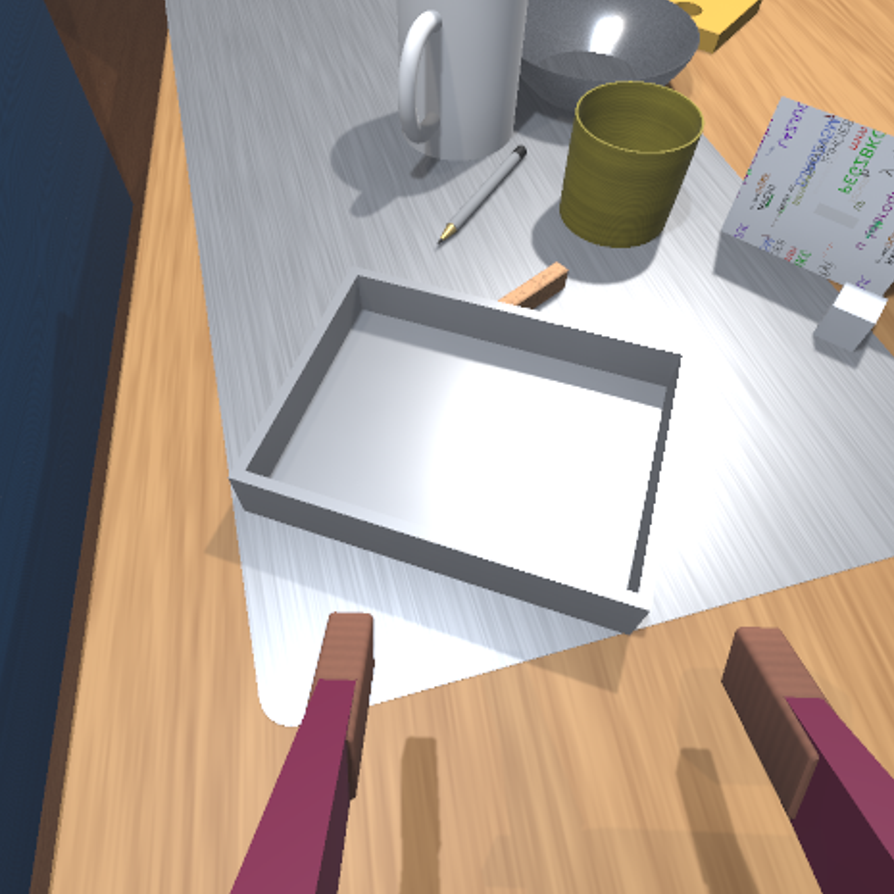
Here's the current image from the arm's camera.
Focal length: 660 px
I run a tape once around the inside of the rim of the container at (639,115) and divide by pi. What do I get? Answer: 6.2 cm
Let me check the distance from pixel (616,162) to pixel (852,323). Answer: 13.7 cm
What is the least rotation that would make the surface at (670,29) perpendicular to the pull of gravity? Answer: 58 deg
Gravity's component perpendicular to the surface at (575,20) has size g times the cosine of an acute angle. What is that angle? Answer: 50 deg
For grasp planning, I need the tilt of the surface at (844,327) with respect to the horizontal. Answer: 90 deg
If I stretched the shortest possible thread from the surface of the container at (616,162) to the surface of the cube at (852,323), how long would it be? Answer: 9.4 cm
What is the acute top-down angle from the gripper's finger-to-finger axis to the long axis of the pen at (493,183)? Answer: 60 deg
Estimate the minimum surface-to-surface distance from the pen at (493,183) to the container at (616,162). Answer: 3.6 cm
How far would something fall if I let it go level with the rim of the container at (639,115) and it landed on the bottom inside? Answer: 5.5 cm
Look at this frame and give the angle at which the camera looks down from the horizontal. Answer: 57 deg
